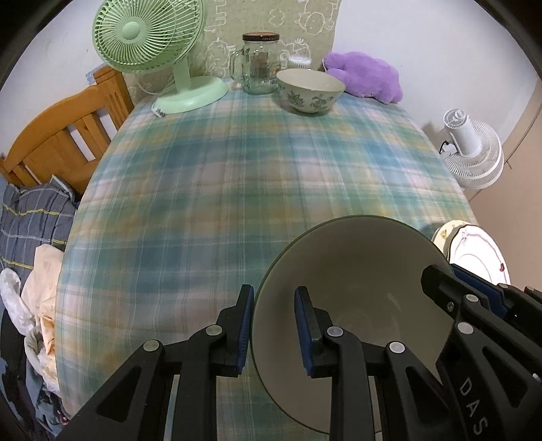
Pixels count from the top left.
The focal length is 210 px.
is pixel (x=333, y=370) nearer to camera compared to pixel (x=224, y=118)
Answer yes or no.
Answer:
yes
In terms of distance from the camera, does pixel (x=298, y=98) exceed pixel (x=207, y=94)? Answer yes or no.
Answer:
no
Checking: how far is pixel (x=224, y=118) from pixel (x=255, y=222)?
Answer:
22.8 cm
What depth would a depth sensor at the camera report for pixel (x=249, y=195)?
Answer:
24.4 cm
Compute the depth of pixel (x=255, y=222) in camera coordinates.
Answer:
22.8 cm
what is distance of pixel (x=221, y=163) to the camera
Answer:
26.7 cm
